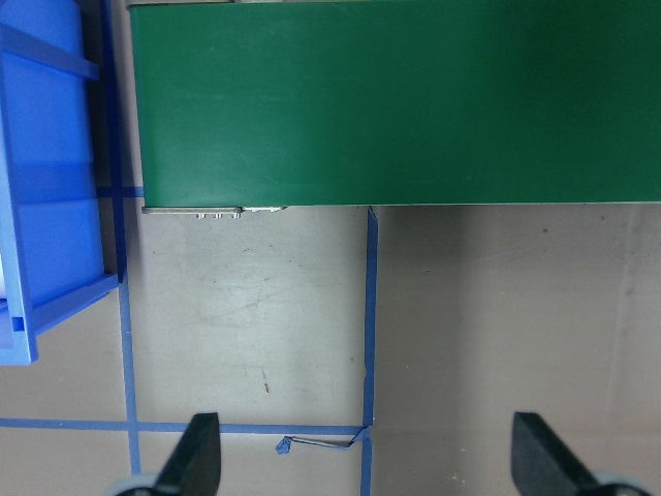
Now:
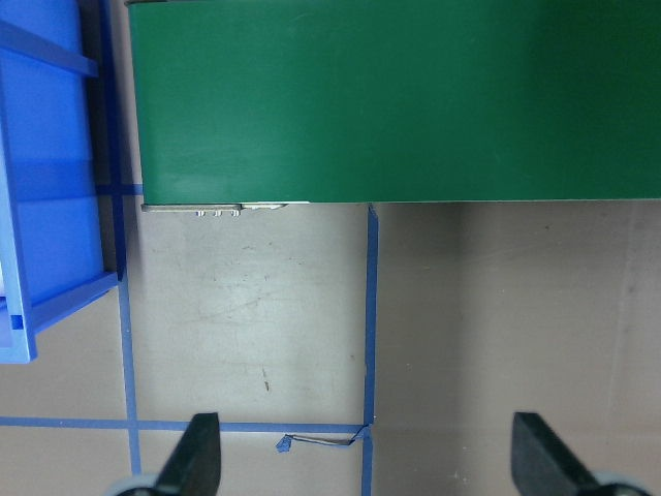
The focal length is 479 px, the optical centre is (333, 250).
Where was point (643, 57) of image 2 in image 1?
[641, 61]
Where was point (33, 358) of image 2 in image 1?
[34, 359]
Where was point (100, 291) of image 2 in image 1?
[101, 293]
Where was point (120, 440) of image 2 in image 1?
[120, 441]
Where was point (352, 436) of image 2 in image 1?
[352, 438]
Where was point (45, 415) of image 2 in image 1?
[45, 417]
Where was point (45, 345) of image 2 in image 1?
[46, 347]
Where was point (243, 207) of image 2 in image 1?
[243, 209]
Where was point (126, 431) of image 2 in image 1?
[126, 432]
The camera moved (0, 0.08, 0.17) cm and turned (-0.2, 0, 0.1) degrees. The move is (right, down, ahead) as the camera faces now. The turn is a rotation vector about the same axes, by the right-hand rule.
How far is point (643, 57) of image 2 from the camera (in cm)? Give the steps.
Match in image 1: (641, 61)
Lens distortion: small
Without the rotation = (641, 61) rotated by (0.2, 0, -0.1) degrees = (641, 59)
Parallax in x = 641 - 643 = -2 px, too small to triangulate
Depth by eye ~ 35.4 cm
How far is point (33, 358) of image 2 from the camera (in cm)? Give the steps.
Match in image 1: (34, 359)
Lens distortion: small
Without the rotation = (34, 359) rotated by (0.2, 0, -0.1) degrees = (34, 358)
Parallax in x = 34 - 33 = 1 px, too small to triangulate
Depth by eye ~ 33.1 cm
